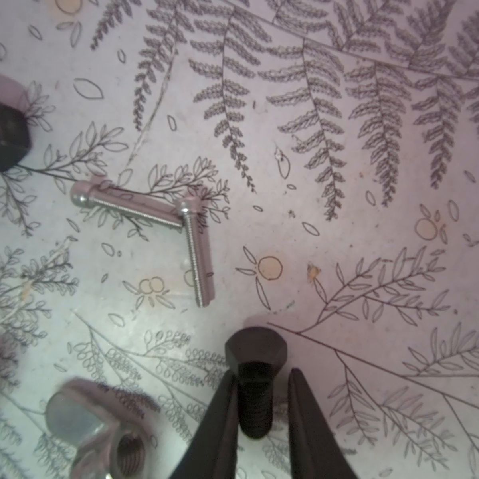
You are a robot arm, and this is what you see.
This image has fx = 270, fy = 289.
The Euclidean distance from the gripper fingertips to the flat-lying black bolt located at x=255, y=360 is 1.6 cm.
